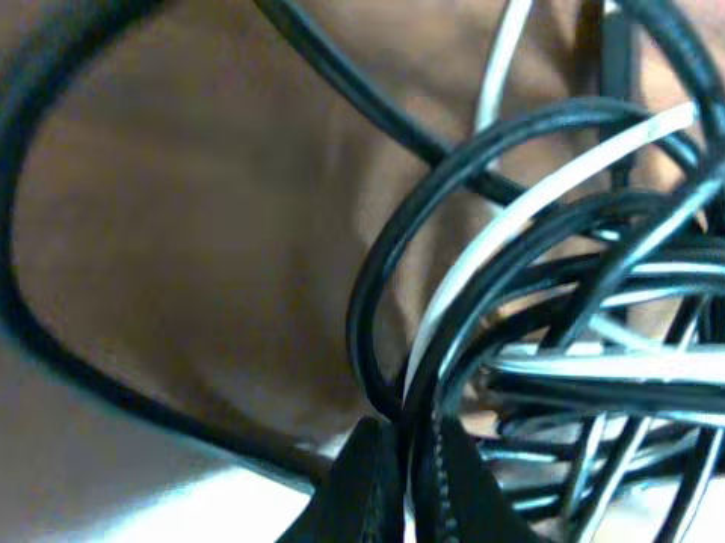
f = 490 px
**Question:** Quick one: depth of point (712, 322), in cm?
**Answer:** 10.5

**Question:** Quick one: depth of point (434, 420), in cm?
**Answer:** 9.2

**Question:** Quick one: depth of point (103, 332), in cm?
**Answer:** 8.1

